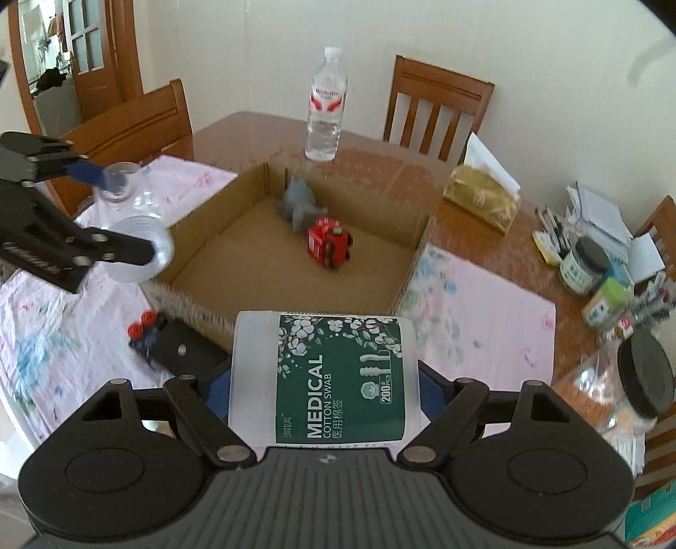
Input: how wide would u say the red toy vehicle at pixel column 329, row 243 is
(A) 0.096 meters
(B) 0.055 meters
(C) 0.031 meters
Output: (B)
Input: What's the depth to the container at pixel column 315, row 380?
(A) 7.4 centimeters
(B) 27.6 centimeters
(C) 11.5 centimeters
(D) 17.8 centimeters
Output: (C)
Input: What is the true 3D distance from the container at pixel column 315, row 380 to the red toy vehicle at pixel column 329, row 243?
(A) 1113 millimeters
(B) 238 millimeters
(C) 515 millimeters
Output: (B)
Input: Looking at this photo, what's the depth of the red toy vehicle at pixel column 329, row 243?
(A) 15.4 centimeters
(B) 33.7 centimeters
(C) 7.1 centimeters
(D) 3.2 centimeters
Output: (B)
